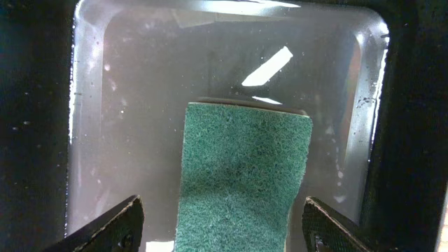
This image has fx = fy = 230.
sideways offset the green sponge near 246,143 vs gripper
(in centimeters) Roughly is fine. Right 1 cm.
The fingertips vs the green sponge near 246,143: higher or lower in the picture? Lower.
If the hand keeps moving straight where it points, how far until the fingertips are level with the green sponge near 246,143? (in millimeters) 15 mm.
